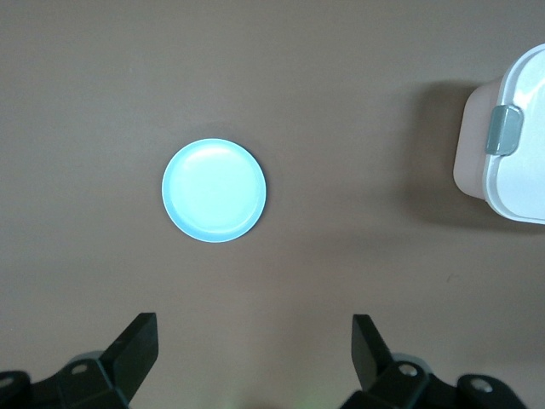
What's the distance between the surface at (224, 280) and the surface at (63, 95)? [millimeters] 440 mm
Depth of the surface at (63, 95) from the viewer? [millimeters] 578 mm
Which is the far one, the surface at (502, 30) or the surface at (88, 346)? The surface at (88, 346)
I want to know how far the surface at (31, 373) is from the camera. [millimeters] 662 mm
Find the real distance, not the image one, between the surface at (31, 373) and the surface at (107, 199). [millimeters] 397 mm
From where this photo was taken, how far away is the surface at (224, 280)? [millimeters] 631 mm
